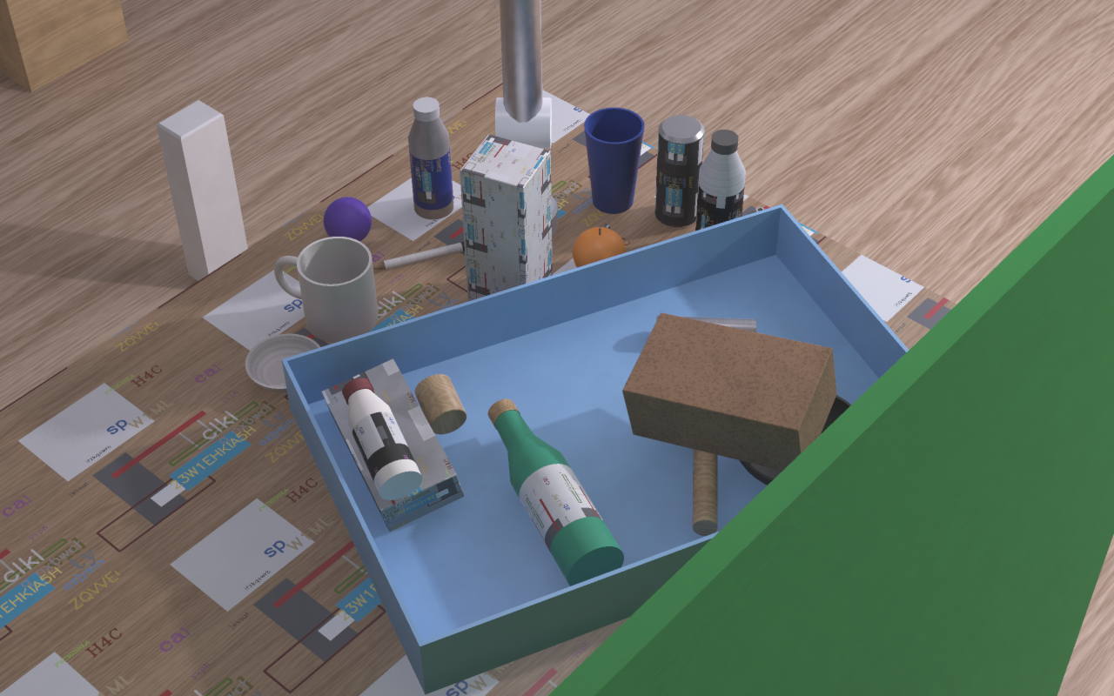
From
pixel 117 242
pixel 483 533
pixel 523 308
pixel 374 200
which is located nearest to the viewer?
pixel 483 533

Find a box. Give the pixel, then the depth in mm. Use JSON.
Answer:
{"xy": [506, 216], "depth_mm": 1794}

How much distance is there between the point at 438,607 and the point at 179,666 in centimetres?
24.7

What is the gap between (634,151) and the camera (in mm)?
1972

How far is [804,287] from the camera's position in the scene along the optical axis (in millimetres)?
1932

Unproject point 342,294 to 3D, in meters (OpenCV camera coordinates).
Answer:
(-0.234, -0.058, 1.832)

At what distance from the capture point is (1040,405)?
4.685 ft

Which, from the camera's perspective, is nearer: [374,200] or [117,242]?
[374,200]

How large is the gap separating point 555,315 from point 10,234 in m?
1.94

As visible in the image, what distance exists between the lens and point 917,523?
1.31m

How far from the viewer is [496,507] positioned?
1704mm

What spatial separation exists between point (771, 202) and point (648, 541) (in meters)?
1.93

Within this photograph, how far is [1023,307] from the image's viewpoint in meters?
1.25

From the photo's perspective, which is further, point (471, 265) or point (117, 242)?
point (117, 242)

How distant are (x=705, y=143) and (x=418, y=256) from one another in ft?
5.84

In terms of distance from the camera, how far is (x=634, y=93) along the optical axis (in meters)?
3.78

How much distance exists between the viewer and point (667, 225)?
2.01 meters

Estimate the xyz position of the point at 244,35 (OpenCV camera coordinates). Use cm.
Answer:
(-73.4, -73.6, 396.0)
